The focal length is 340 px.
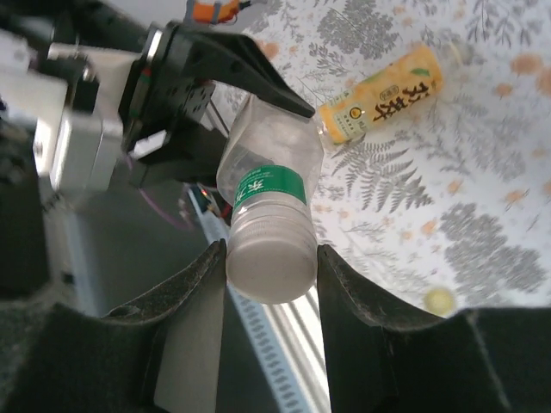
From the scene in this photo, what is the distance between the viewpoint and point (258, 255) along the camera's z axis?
0.435 ft

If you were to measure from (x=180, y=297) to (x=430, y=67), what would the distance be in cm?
43.0

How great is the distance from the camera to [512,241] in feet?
1.21

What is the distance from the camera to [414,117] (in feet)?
1.51

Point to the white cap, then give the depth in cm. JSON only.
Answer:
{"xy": [269, 274], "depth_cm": 13.7}

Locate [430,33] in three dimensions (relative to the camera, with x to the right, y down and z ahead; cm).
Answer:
(21.9, -24.4, 47.8)

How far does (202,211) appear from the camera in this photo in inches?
24.65

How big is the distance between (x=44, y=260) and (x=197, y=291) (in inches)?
39.03

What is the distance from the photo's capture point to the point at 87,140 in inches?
5.85

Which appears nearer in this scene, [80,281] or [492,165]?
[492,165]

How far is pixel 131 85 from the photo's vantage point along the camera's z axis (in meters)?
0.19

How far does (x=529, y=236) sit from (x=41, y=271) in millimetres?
1025

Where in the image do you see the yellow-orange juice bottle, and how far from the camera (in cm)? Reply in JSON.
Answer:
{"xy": [383, 94], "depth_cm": 43.2}

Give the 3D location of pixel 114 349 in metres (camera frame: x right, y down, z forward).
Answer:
(-0.022, 0.020, 0.046)

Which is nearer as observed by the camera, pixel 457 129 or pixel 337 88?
pixel 457 129

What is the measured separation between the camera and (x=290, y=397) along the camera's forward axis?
17.95 inches

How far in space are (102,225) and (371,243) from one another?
0.62 metres

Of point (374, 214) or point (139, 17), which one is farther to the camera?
point (139, 17)

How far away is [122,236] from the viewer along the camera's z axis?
734 millimetres
